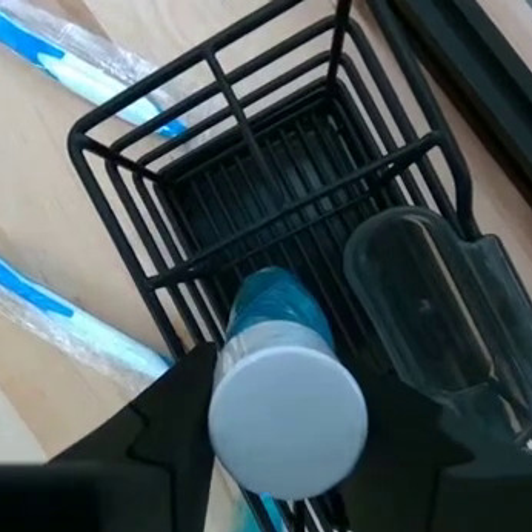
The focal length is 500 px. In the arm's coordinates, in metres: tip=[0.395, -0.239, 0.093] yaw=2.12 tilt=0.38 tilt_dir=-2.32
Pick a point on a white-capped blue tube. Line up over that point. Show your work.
White-capped blue tube: pixel (286, 403)
Going straight down, the gripper lands at: (270, 362)
Offset right in the image ≈ 0.003 m
Offset up in the image ≈ 0.001 m
Image right, in the arm's axes = (cos(yaw), sin(yaw)) = (cos(2.12), sin(2.12)) = (-0.522, 0.853)
Image up, in the arm's axes = (-sin(yaw), cos(yaw)) = (-0.853, -0.522)
Move = offset right * image right + offset up * image up = 0.003 * (-0.522, 0.853) + 0.001 * (-0.853, -0.522) = (-0.002, 0.002) m
Target = tip + move = (0.395, -0.239) + (-0.002, 0.002) = (0.393, -0.237) m
Length of the move = sqrt((-0.002)^2 + 0.002^2) = 0.003 m
Already lined up (within 0.02 m)? 0.003 < 0.02, so yes
